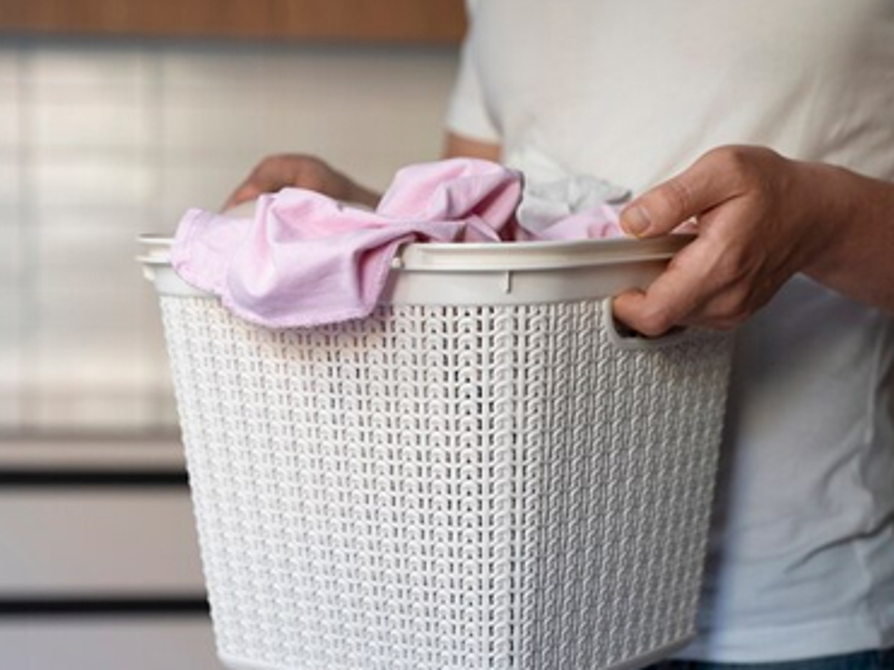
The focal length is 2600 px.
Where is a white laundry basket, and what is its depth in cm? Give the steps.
Position in the image: (451, 478)
Endpoints: (191, 488), (712, 463)
Apparent size = √((712 − 191)² + (488 − 463)²) = 522 px
Real size ≈ 34.0 cm
Depth = focal length × real size ÷ apparent size = 2600 × 34.0 ÷ 522 = 169.3 cm
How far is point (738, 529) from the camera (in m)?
1.98
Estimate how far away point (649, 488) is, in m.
1.77
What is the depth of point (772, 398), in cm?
198.5
